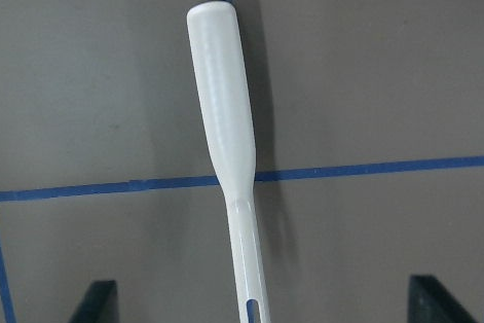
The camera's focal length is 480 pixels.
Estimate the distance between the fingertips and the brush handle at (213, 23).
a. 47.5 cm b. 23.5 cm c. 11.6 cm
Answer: b. 23.5 cm
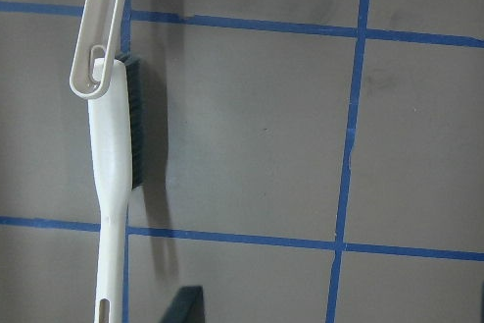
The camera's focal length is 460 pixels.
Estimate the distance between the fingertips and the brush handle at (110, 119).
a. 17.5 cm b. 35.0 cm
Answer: b. 35.0 cm
